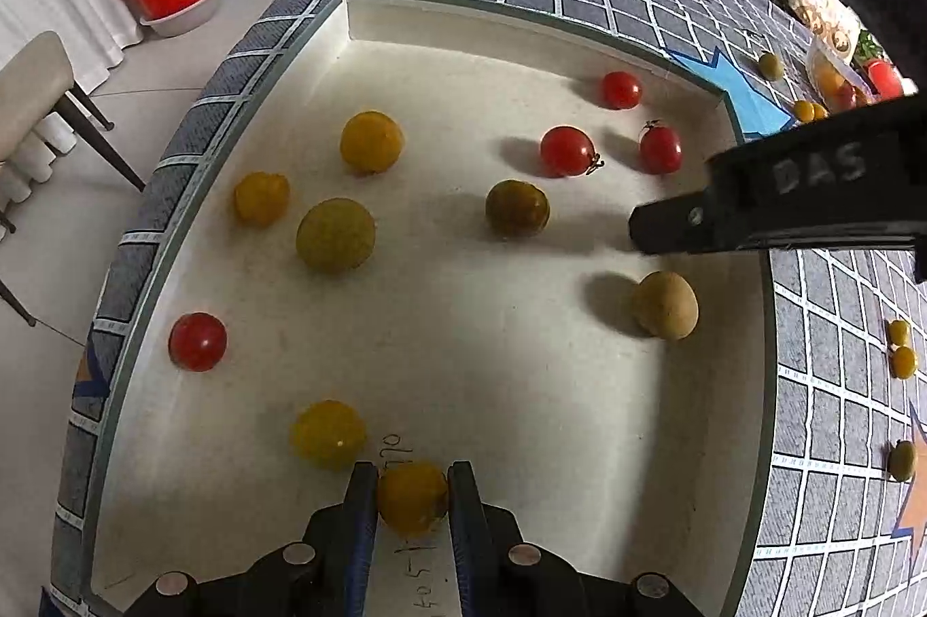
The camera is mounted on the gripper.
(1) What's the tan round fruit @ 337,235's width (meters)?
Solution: roughly 0.026 meters
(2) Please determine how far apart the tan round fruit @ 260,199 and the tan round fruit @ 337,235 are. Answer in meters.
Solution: My estimate is 0.039 meters.
